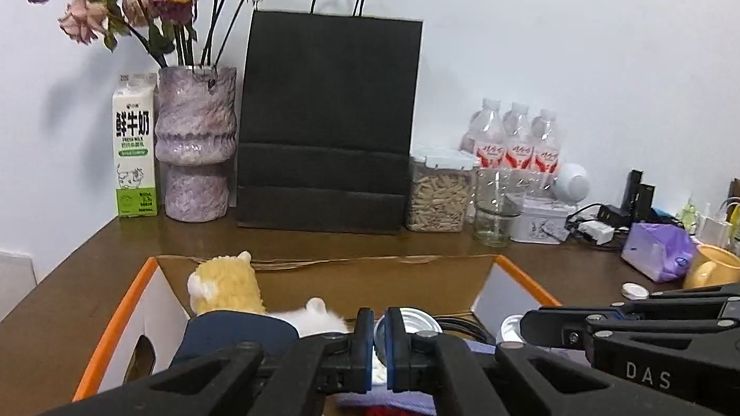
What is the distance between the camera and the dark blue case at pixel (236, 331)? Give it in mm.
214

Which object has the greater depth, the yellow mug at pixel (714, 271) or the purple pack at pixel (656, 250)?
purple pack

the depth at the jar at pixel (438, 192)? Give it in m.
0.614

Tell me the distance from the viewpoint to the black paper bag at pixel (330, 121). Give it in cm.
55.4

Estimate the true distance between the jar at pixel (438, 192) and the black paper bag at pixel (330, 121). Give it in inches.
7.9

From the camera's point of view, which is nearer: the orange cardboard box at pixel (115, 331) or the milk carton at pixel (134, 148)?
orange cardboard box

